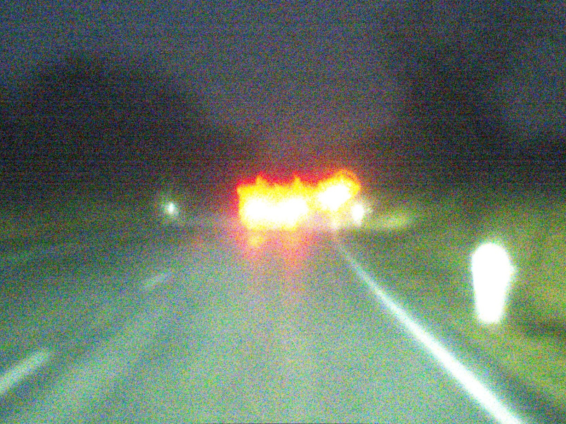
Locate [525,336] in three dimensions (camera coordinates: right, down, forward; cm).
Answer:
(250, 128, 1247)

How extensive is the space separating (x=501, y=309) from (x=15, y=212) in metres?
30.6

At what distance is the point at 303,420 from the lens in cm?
807

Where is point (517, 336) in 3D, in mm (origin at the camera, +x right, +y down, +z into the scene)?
(2385, 1264, 12340)

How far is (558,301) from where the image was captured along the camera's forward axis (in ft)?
60.7

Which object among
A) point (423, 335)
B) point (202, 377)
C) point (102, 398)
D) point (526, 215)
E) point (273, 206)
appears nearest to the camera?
point (102, 398)

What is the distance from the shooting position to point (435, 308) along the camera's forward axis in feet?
55.0

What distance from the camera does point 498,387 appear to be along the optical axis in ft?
31.3

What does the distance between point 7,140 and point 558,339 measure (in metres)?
39.9

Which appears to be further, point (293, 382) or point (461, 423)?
point (293, 382)

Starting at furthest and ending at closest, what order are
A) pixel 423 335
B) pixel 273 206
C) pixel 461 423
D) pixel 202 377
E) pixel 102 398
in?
pixel 273 206
pixel 423 335
pixel 202 377
pixel 102 398
pixel 461 423

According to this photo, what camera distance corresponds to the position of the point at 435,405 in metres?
8.84

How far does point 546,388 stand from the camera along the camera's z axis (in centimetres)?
958

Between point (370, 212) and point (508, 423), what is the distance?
2155 inches

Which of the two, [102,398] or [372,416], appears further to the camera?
[102,398]

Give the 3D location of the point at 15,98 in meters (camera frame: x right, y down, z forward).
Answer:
(-11.69, -4.96, 52.95)

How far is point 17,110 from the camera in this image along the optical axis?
53.2m

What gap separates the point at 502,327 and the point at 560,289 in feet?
18.5

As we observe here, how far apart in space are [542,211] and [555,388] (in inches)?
883

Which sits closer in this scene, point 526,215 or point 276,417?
point 276,417

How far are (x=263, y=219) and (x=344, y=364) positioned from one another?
32.5 meters

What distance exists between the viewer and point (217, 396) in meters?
8.96

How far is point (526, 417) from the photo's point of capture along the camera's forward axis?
8258 millimetres
